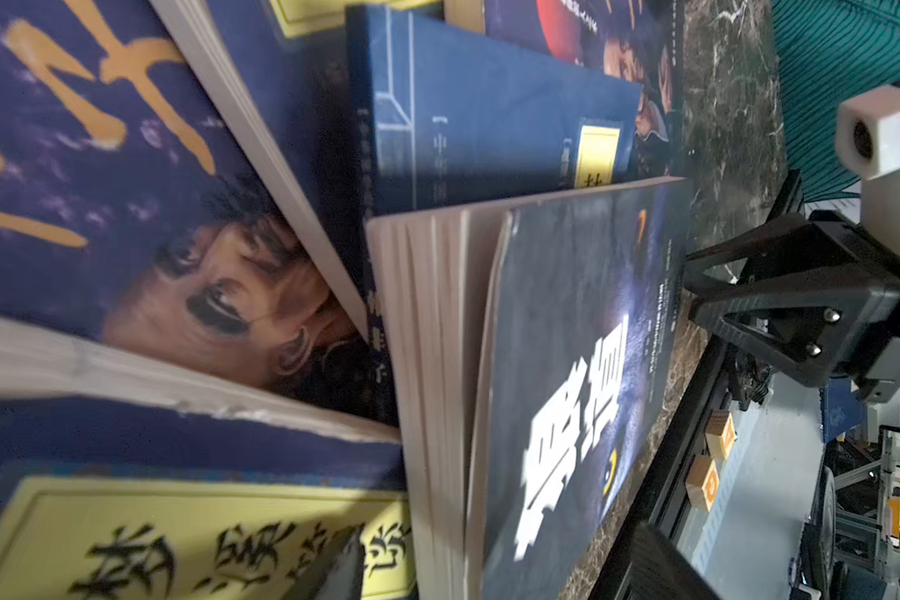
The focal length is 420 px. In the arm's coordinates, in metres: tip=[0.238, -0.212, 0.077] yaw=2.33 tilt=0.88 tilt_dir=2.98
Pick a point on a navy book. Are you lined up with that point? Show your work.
Navy book: pixel (100, 222)
Going straight down, the gripper lands at: (477, 542)
Gap right in the picture ~ -0.065 m
Gap up in the picture ~ 0.067 m
Picture right, in the arm's axes = (cos(yaw), sin(yaw)) = (cos(2.33), sin(2.33)) = (-0.688, 0.725)
Picture up, in the arm's axes = (-sin(yaw), cos(yaw)) = (-0.725, -0.688)
Move = gap right * picture right + gap up * picture up = -0.065 * (-0.688, 0.725) + 0.067 * (-0.725, -0.688) = (-0.004, -0.093) m
Goal = tip + move = (0.238, -0.212) + (-0.004, -0.093) = (0.234, -0.305) m
Length of the move = sqrt((-0.004)**2 + (-0.093)**2) = 0.093 m
Lined up (within 0.02 m)? 0.093 >= 0.02, so no
